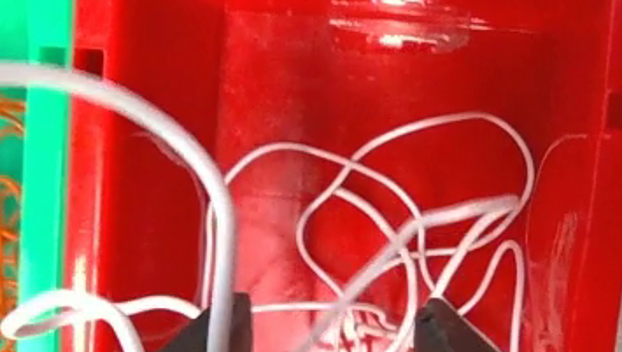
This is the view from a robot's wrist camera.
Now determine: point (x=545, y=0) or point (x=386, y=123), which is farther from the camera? point (x=386, y=123)
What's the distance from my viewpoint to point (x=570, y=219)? 16.5 centimeters
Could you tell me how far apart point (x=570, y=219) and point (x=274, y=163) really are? 10.0 centimeters
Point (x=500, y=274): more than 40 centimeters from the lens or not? no
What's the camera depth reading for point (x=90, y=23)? 16.3 centimeters
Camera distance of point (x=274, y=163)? 23.7 centimeters
